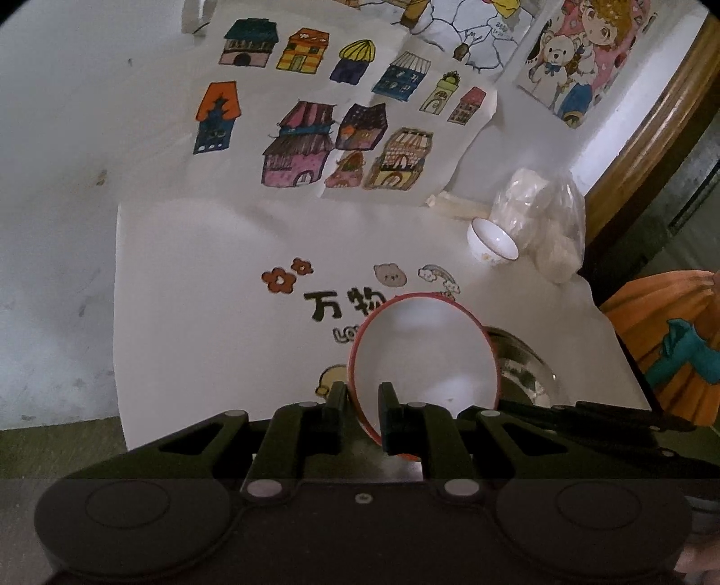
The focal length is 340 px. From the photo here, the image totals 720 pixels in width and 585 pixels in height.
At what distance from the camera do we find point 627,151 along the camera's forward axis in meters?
0.460

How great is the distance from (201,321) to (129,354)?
6.5cm

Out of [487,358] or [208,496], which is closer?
[208,496]

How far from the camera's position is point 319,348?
0.275 m

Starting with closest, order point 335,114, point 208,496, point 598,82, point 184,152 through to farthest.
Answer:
point 208,496, point 184,152, point 335,114, point 598,82

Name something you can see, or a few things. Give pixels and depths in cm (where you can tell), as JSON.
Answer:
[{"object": "small bowl", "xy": [493, 240]}, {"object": "orange cloth", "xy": [637, 319], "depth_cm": 69.4}]

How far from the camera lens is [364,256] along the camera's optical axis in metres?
0.367

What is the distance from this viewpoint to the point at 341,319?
0.993 ft

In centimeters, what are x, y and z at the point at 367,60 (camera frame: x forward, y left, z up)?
(26.9, -0.4, 24.8)

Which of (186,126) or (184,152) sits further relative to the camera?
(184,152)

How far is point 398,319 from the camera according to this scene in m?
0.186

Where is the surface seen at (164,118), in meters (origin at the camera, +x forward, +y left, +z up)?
(0.232, 0.181, 0.175)

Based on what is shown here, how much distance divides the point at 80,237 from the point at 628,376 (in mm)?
864

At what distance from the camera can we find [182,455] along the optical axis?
0.065m

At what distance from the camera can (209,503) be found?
0.049 meters

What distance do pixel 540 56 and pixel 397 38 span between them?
9.00 inches

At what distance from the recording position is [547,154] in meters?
0.515

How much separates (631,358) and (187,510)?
1.040 meters
